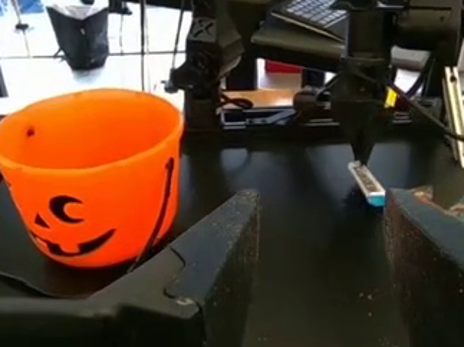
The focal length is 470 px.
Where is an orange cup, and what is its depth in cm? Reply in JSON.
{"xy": [82, 149], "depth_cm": 52.7}
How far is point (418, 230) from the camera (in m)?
0.081
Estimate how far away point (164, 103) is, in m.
0.493
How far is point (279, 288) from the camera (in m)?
0.449
